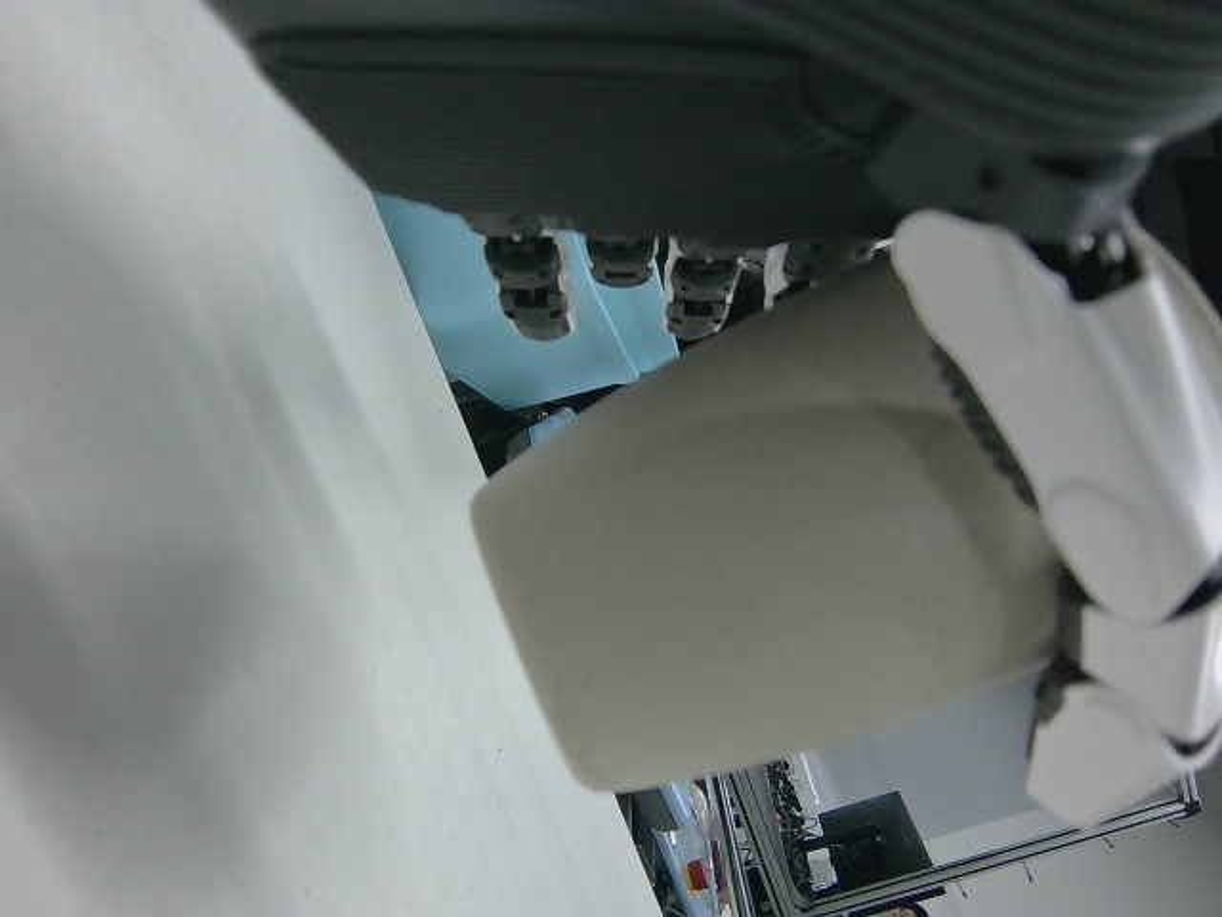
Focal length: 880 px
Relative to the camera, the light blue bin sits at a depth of 527 millimetres.
